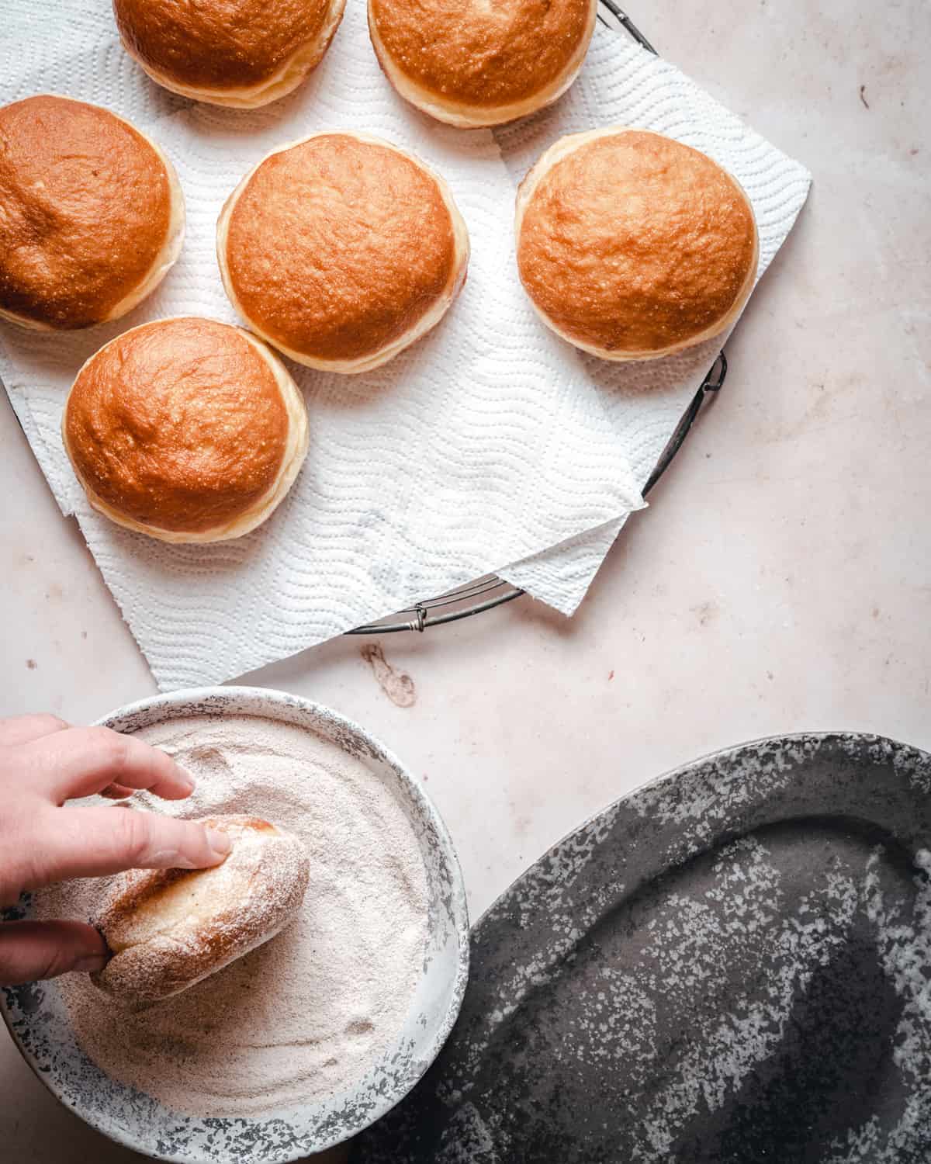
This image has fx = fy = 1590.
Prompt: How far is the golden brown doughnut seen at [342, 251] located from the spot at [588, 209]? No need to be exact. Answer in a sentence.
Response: Taking depth into account, the golden brown doughnut seen at [342, 251] and the spot at [588, 209] are 9 cm apart.

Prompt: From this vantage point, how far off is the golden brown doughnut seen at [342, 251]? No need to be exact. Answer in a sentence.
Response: The golden brown doughnut seen at [342, 251] has a depth from the camera of 56 cm.

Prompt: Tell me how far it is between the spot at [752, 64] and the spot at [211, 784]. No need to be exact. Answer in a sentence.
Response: Measured in 3D, the distance from the spot at [752, 64] to the spot at [211, 784] is 33 cm.

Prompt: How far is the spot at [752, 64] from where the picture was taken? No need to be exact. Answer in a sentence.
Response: From where the picture was taken, the spot at [752, 64] is about 60 cm away.

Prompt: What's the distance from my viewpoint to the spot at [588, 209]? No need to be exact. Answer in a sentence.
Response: The distance from the camera to the spot at [588, 209] is 56 cm.

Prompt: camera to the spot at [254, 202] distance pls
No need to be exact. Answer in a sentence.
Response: The spot at [254, 202] appears at a camera distance of 57 cm.

